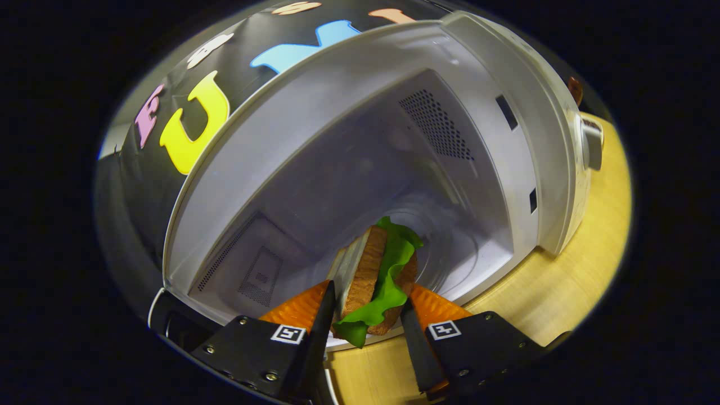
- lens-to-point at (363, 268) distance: 0.10 m
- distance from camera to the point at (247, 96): 0.31 m
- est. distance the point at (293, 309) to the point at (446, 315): 0.08 m
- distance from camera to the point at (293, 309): 0.08 m
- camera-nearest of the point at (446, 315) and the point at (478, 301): the point at (446, 315)
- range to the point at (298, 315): 0.07 m
